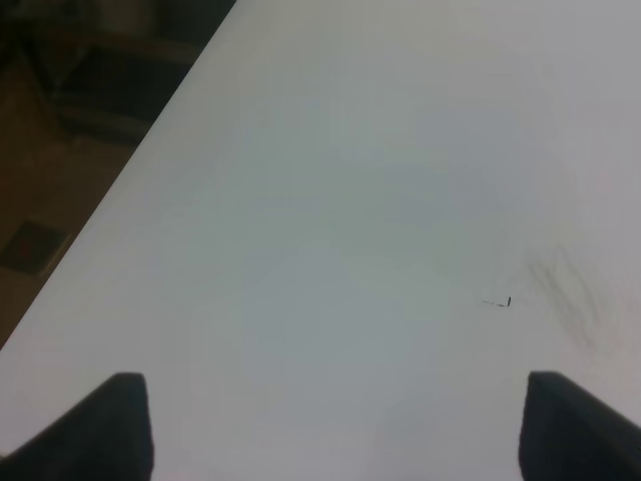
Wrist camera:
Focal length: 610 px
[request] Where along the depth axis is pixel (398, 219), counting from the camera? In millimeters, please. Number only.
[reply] 463
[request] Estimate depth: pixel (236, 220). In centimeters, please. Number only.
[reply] 47.2
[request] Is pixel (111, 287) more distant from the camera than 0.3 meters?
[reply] yep
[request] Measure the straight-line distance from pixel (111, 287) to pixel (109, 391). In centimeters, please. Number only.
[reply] 35.6
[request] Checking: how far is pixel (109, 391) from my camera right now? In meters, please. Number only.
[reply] 0.108
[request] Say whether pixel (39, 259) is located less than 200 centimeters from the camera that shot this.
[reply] yep
